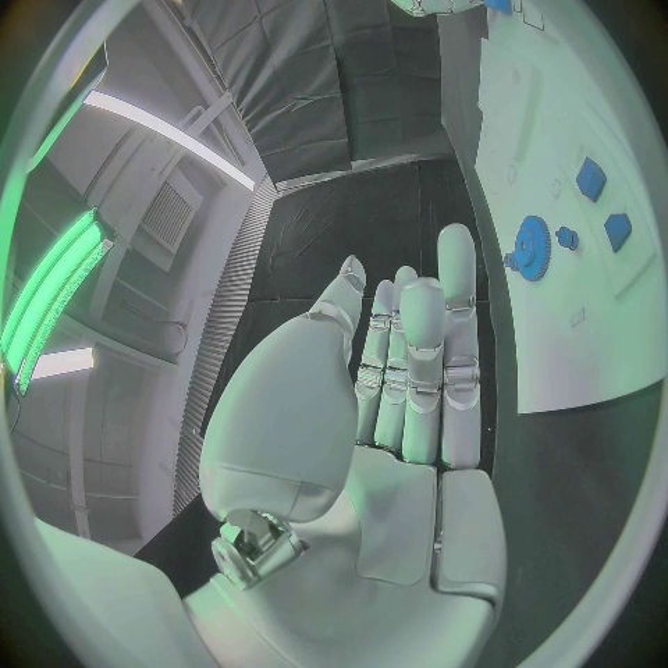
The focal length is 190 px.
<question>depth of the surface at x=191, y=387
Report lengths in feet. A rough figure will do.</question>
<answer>4</answer>
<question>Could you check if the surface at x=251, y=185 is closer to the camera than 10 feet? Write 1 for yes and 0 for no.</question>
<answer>1</answer>
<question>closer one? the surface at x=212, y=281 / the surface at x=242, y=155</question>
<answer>surface at x=212, y=281</answer>
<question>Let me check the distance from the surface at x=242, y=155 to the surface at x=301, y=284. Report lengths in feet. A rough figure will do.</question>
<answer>8</answer>
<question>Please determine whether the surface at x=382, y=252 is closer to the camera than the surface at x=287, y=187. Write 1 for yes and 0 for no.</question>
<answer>1</answer>
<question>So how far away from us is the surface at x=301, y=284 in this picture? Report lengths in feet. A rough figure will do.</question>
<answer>3</answer>
